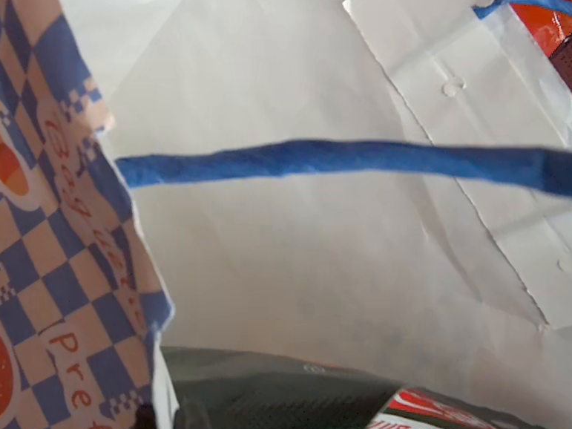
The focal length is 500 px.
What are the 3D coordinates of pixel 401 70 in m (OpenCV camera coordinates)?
(0.052, -0.065, 0.249)

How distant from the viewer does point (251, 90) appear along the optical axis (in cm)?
26.1

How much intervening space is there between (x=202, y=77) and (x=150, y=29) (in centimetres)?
3.8

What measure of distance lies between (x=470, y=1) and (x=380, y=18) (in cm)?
3.7

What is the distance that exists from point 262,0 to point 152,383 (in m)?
0.20

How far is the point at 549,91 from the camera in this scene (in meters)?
0.24

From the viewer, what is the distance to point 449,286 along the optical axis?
277 mm

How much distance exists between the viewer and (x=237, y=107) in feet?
0.87

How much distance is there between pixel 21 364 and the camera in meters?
0.12

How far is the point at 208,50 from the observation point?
257 mm

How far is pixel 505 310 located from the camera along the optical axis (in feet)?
0.90

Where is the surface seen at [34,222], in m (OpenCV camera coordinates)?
(-0.058, 0.002, 0.108)

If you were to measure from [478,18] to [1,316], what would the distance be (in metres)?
0.22

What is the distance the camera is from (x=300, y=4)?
0.797 feet

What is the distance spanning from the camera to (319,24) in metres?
0.25

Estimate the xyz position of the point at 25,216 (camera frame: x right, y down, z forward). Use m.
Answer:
(-0.061, 0.001, 0.109)
